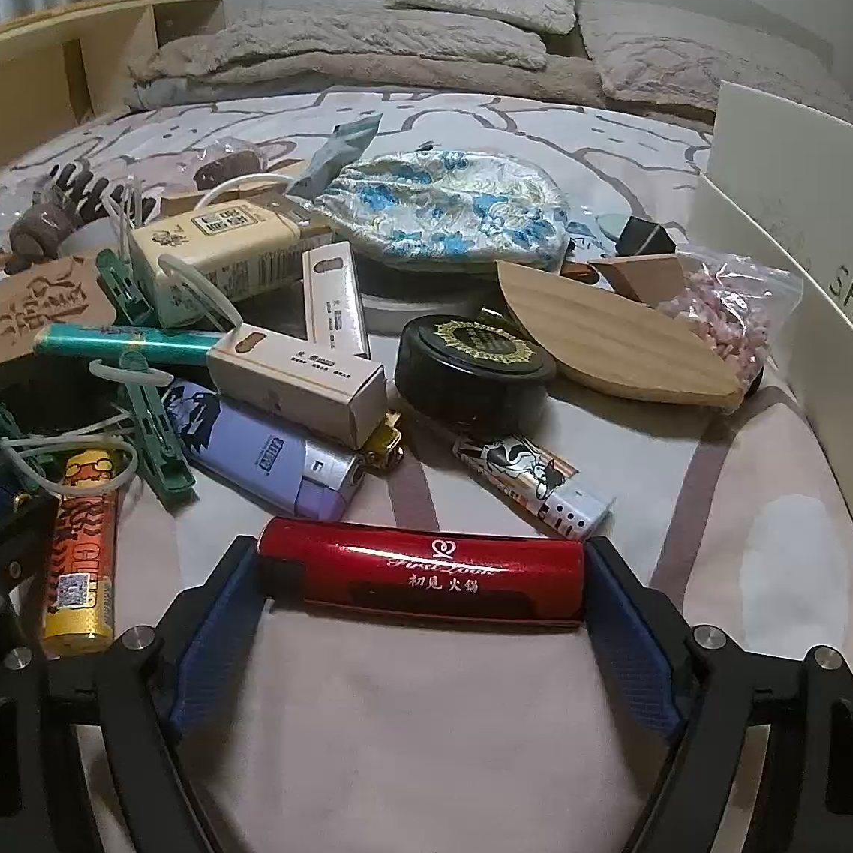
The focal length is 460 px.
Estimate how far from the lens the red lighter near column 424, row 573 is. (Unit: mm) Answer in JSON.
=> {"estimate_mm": 102}
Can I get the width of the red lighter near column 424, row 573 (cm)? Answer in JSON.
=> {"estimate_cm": 2}
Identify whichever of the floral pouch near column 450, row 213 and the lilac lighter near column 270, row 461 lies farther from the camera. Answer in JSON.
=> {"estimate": "floral pouch"}
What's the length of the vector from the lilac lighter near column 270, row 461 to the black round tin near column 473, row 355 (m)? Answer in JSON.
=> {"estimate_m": 0.06}
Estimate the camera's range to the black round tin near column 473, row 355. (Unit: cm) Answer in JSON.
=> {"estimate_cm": 13}
